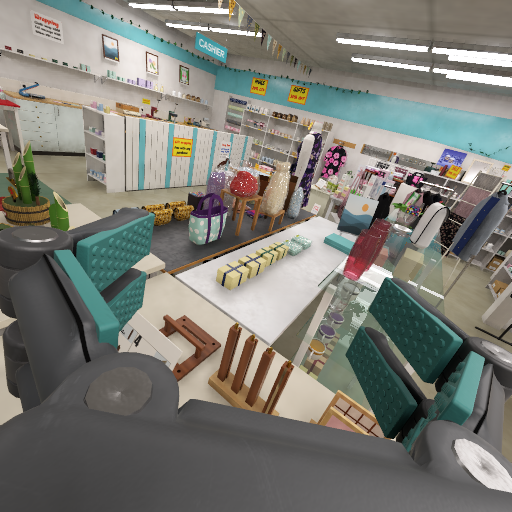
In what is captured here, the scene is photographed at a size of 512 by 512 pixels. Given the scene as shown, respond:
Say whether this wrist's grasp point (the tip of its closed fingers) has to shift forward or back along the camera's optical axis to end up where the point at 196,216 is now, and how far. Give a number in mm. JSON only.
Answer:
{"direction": "forward", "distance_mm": 1203}

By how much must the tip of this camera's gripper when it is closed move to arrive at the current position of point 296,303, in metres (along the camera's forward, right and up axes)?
(1.039, 0.184, -0.201)

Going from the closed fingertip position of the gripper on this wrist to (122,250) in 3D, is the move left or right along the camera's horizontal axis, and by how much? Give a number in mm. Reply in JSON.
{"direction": "left", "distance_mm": 51}

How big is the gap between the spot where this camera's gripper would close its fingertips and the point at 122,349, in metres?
0.51

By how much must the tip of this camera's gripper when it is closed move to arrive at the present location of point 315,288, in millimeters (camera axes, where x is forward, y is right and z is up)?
(1192, 308, -151)

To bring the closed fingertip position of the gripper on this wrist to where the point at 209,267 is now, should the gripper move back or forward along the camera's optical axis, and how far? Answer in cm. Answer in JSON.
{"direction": "forward", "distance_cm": 112.5}

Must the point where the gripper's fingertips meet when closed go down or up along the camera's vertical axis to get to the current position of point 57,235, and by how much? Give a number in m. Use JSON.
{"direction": "up", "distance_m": 0.023}

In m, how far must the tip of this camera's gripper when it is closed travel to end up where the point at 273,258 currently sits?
1.29

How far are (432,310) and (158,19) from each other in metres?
7.49

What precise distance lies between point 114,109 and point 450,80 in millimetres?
6287

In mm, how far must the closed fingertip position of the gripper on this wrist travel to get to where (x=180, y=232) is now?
1477

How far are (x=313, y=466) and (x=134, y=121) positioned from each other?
4268 millimetres

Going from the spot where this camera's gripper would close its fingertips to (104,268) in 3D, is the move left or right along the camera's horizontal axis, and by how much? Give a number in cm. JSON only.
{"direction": "left", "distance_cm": 5.2}

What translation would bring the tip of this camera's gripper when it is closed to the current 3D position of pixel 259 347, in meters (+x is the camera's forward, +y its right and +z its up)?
(0.736, 0.010, -0.294)

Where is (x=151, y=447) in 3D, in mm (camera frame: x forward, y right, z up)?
(28, -12, -21)

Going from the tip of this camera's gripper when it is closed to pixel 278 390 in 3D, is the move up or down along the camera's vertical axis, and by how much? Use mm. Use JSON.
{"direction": "down", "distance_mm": 290}

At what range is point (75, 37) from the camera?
4404mm

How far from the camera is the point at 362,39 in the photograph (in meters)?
3.38

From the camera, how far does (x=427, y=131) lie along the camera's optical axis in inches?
190.00

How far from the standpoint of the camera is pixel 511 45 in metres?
2.65
